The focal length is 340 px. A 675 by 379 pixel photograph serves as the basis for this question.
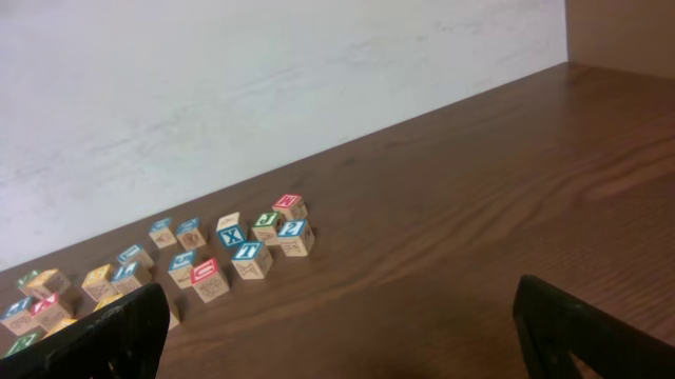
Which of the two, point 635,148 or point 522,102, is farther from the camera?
point 522,102

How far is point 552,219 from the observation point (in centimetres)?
31.7

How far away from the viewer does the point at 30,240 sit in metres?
0.60

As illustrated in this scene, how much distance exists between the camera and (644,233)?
0.28 metres

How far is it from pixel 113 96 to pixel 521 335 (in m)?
0.61

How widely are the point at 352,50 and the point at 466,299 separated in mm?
429

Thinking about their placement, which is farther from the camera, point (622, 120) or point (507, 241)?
point (622, 120)

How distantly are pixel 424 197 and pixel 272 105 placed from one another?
30.4 centimetres

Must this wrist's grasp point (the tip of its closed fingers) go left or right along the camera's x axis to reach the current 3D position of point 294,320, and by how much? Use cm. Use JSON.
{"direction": "left", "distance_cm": 3.6}

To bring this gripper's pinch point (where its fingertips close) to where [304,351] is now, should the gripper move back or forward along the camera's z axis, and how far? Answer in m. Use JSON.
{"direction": "forward", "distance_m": 0.189}

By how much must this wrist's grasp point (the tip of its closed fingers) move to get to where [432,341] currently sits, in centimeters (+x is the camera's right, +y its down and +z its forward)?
(7.4, 8.1, 16.1)

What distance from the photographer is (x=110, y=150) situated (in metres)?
0.56

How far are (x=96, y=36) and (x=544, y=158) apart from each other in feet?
2.03

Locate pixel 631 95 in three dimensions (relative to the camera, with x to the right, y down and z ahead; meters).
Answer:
(0.399, -0.124, 0.455)

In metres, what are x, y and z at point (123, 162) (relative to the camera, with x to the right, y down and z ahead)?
(-0.352, -0.042, 0.568)

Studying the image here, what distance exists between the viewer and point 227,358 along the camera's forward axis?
30.3cm

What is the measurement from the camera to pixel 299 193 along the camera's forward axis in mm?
518

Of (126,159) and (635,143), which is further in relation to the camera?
(126,159)

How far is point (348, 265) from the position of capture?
354 mm

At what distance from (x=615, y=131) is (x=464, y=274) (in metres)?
0.28

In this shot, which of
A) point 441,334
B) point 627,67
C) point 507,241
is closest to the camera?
point 441,334

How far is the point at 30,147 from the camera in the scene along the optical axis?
53.2 centimetres

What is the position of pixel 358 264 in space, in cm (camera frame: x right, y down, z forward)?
(2.4, 7.9, 35.1)

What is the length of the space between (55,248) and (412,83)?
70.8 cm

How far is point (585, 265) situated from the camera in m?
0.27

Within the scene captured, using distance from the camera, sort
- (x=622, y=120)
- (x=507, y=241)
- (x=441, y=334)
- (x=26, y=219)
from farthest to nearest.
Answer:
(x=26, y=219), (x=622, y=120), (x=507, y=241), (x=441, y=334)

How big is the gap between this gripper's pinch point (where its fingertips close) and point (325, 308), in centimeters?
23.4
